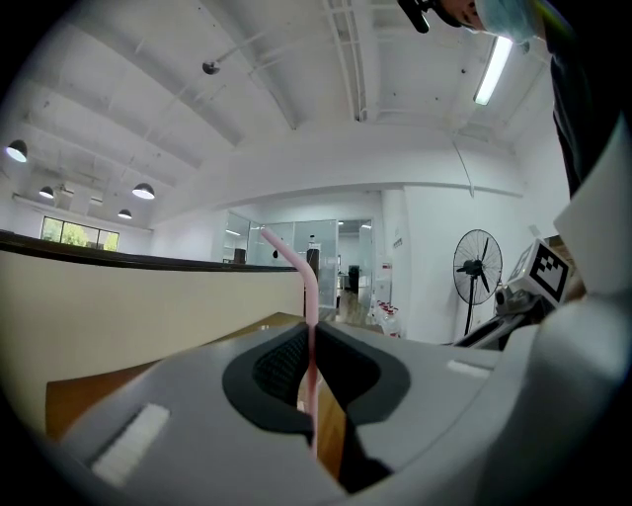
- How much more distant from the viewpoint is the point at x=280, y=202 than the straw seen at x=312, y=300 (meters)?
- My estimate is 4.42 m.
